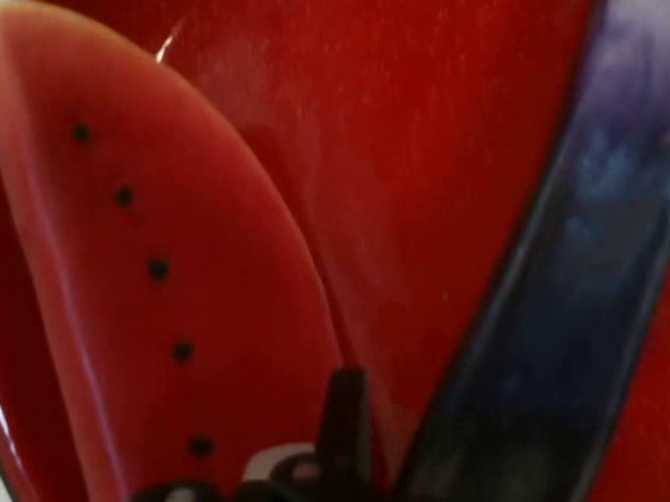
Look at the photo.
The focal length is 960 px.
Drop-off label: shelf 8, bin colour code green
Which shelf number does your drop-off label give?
The label gives shelf 8.
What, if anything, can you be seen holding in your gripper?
Nothing clearly held
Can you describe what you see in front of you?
I see a close-up of a glossy red surface. On the left is what looks like a toy watermelon slice with a line of small seed dots, and on the right is a long, shiny, dark purple object that looks like an eggplant. Dark parts, probably of my gripper, show at the bottom edge.
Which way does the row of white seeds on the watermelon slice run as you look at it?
The seeds are black, not white, and they run from the upper left down towards the bottom of the view.
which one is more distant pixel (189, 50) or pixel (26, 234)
pixel (189, 50)
